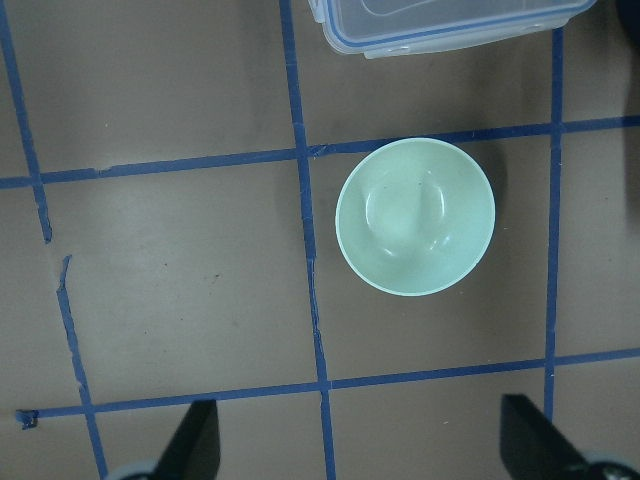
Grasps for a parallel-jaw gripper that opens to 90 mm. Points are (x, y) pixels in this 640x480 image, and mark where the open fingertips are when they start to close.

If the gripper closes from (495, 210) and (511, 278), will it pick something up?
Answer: No

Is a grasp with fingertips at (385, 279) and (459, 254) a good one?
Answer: No

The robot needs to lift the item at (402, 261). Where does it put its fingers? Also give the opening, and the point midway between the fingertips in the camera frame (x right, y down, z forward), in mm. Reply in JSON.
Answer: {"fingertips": [[352, 278], [388, 236]], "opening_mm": 51, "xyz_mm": [45, 17, 430]}

